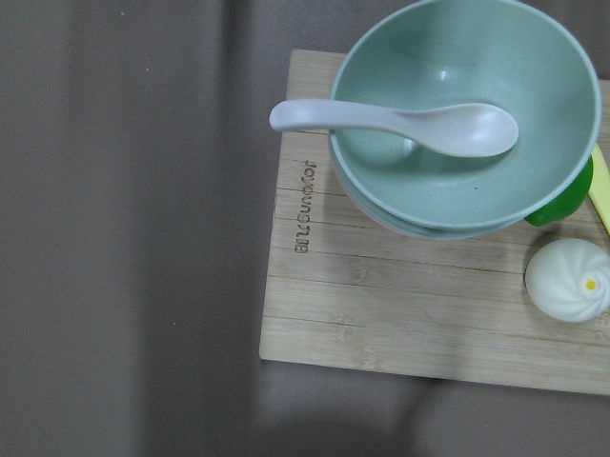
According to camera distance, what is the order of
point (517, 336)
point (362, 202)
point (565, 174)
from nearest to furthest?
point (565, 174) → point (362, 202) → point (517, 336)

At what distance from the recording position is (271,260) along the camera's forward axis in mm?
336

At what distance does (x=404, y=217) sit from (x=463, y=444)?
0.719 feet

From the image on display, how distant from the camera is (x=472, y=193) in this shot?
0.873 feet

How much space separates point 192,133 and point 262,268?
12.0cm

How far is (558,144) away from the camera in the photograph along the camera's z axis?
23.8 cm

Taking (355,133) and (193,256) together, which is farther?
(193,256)

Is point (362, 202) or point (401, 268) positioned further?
point (401, 268)

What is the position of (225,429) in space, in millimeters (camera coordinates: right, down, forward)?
(-63, 159, 346)

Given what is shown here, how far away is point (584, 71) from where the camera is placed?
0.226 meters

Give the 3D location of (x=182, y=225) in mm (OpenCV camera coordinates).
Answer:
(-97, -2, 348)

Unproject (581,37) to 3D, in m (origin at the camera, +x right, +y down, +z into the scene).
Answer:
(0.214, -0.148, 0.341)

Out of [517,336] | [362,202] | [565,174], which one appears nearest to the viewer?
[565,174]

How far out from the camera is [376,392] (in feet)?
1.125

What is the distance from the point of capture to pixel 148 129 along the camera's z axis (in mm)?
349

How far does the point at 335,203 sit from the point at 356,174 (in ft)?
0.290

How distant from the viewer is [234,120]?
0.347m

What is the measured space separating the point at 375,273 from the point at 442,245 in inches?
2.20

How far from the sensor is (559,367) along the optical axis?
1.095 ft

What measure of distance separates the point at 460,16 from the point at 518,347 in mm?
238

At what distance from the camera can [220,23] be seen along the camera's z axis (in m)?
0.348

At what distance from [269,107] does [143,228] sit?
13.8 centimetres

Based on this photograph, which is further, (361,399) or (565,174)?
(361,399)
